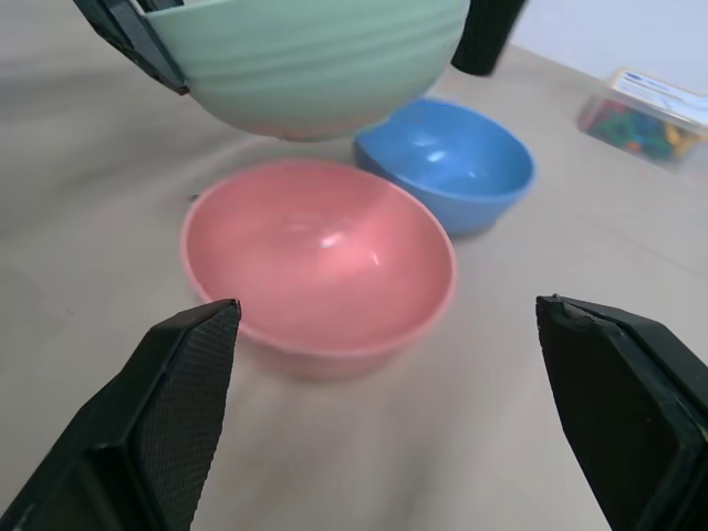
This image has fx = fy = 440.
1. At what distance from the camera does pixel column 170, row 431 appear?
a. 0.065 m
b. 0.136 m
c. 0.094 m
a
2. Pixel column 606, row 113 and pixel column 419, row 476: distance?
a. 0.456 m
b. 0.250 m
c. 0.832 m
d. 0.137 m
a
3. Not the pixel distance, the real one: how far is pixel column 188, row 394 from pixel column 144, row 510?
0.017 m
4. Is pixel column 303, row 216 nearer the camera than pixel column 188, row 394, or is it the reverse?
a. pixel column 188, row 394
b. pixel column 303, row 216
a
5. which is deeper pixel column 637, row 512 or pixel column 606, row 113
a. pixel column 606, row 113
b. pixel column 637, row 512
a
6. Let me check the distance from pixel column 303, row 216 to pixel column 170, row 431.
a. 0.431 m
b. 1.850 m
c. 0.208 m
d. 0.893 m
c
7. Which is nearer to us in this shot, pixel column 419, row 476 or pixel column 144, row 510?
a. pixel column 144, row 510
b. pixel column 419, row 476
a
